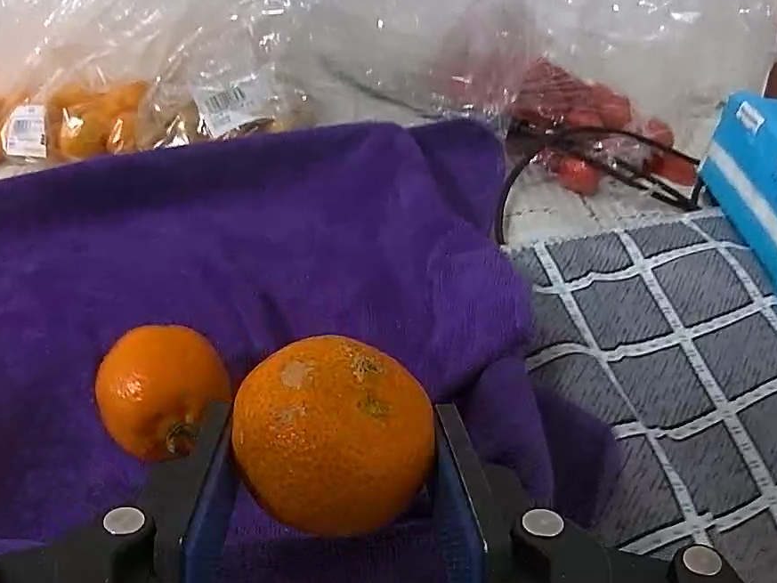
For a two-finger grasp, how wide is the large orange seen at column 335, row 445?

3.8 centimeters

